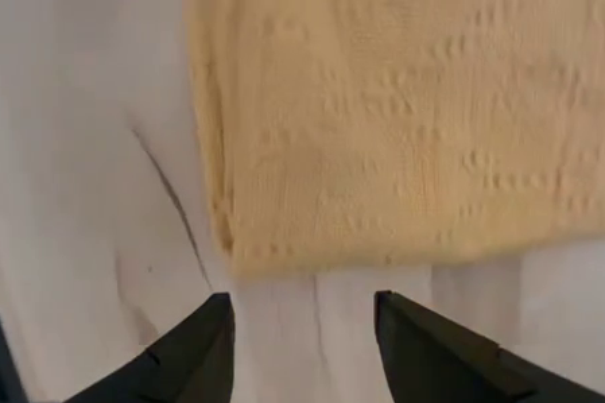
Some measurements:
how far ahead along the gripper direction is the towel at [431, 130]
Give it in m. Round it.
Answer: About 0.07 meters, forward only.
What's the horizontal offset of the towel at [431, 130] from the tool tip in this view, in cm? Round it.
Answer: For the towel at [431, 130]: 5 centimeters to the right.
